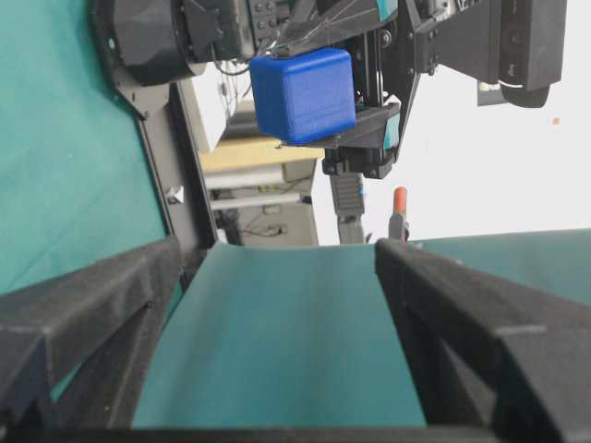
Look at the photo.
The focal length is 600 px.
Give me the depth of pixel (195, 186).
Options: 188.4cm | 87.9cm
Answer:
87.9cm
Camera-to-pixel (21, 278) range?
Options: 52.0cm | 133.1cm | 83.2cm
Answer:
52.0cm
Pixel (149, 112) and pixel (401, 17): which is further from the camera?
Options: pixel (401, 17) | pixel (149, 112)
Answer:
pixel (149, 112)
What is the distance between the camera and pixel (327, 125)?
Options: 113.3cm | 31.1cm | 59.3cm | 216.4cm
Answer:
31.1cm
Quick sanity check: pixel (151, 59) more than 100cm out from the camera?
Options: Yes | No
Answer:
No
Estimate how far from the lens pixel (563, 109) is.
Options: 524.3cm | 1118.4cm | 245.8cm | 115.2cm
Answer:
245.8cm
